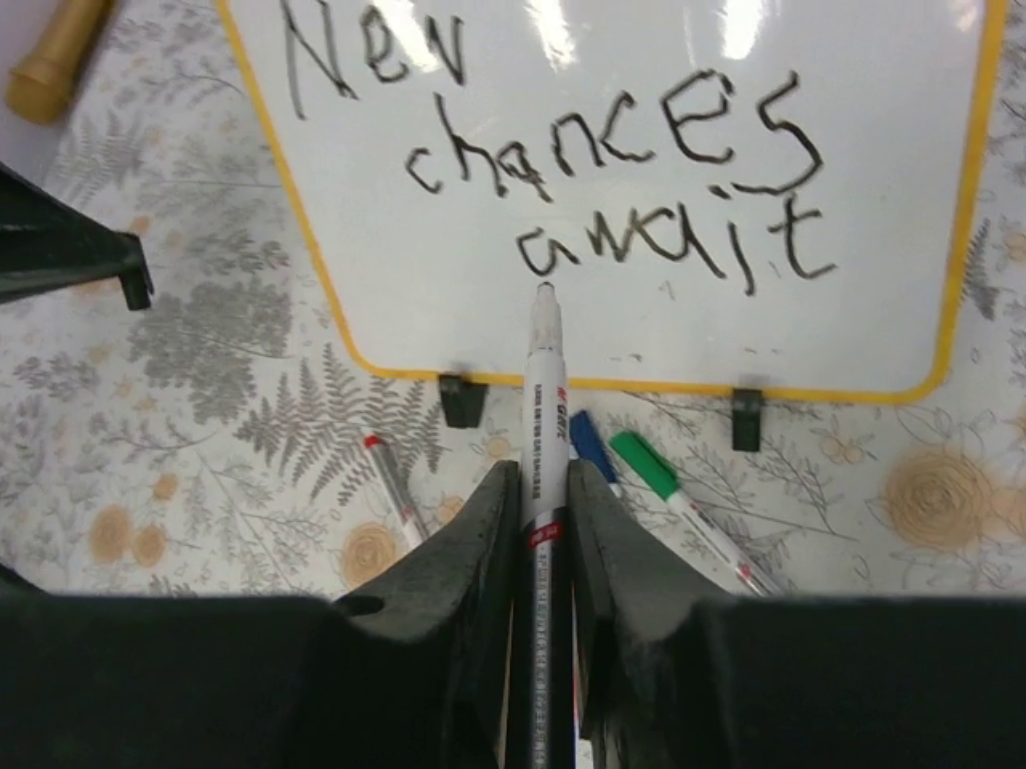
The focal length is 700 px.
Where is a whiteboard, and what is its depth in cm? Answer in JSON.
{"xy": [699, 159], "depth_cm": 26.7}
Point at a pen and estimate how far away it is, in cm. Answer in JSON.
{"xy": [585, 439], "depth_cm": 35.5}
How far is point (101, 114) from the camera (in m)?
0.60
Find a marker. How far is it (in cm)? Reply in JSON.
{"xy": [629, 444], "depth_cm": 34.6}
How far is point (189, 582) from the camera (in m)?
0.44
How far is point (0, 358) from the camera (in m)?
0.57
